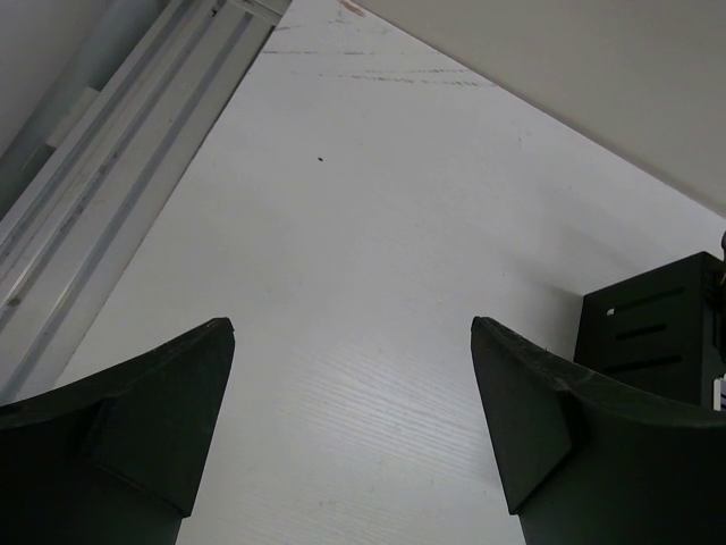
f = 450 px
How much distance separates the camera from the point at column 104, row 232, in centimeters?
roughly 34 cm
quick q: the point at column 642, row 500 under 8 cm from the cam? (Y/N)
Y
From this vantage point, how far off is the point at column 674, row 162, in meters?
roughly 0.55 m
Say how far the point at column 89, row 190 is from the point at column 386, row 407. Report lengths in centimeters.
roughly 30 cm
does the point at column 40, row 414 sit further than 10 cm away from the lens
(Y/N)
N
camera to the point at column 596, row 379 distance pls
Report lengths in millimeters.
roughly 90 mm
